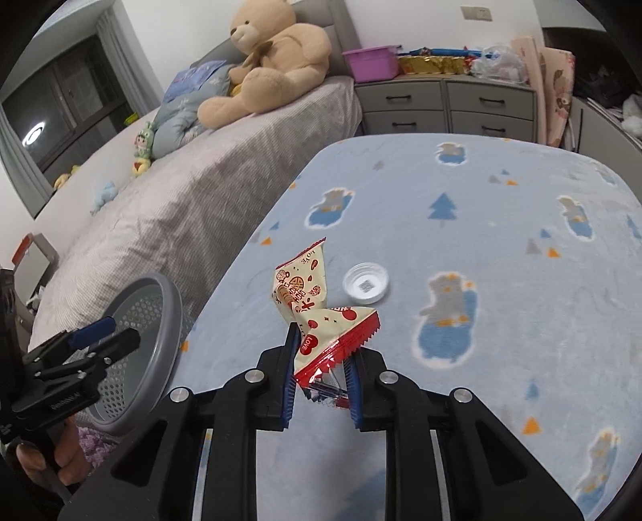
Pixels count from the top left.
**Question:** Compare the depth of the spot at (430,328) and the white bottle cap at (366,283). Which is farther?
(1) the white bottle cap at (366,283)
(2) the spot at (430,328)
**Answer:** (1) the white bottle cap at (366,283)

**Question:** Where along the depth axis is the blue blanket-covered table at (502,249), counting from the camera?
(1) 119 mm
(2) 198 mm
**Answer:** (2) 198 mm

**Question:** Need to know the nearer one: the spot at (234,211) or the spot at (191,197).
(1) the spot at (191,197)
(2) the spot at (234,211)
**Answer:** (1) the spot at (191,197)

**Question:** The spot at (271,103) — depth?
(1) 744 mm
(2) 1492 mm
**Answer:** (1) 744 mm

**Question:** Checking: how far is the spot at (296,423) from my camera right now?
(1) 662 mm
(2) 161 mm
(3) 327 mm
(4) 79 mm
**Answer:** (2) 161 mm

**Question:** In terms of distance from the camera, does the spot at (129,376) exceed the spot at (292,388)?
(1) Yes
(2) No
**Answer:** (1) Yes

